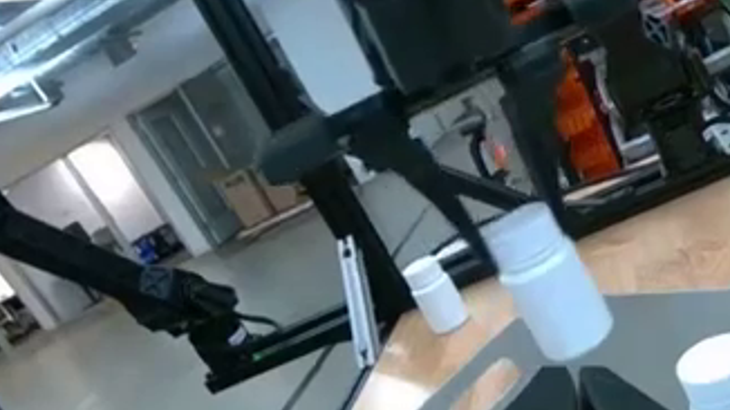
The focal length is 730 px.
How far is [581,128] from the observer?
3.157m

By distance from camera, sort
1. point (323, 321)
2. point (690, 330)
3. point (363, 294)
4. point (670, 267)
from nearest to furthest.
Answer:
point (690, 330) < point (670, 267) < point (363, 294) < point (323, 321)

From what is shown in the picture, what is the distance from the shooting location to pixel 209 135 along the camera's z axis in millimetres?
5224

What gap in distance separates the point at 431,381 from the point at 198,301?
42.4cm

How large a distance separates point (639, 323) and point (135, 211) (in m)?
5.156

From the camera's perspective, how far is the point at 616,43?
659 mm

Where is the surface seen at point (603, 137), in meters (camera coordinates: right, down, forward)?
(1.065, -0.305, 3.122)

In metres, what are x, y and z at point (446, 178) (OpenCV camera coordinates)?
(0.039, -0.012, 0.333)

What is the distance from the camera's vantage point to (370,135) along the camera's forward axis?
1.059ft

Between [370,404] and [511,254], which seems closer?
[511,254]

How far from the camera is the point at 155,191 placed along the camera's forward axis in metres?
5.259

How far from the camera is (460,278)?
837mm

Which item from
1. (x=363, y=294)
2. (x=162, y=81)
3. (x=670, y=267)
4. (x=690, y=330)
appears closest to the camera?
(x=690, y=330)

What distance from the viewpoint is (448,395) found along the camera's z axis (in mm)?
407

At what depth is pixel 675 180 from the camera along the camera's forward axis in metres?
0.716

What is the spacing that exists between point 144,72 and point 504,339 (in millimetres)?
5088

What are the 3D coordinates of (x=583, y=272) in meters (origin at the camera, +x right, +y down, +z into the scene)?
(0.109, 0.033, 0.345)

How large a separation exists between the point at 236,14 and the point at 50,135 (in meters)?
4.834

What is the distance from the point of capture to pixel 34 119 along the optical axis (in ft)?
17.254

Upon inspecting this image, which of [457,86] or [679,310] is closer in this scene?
[457,86]

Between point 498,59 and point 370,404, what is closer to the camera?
point 498,59

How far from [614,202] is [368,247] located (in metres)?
0.288

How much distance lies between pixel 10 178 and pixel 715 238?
5.359 meters
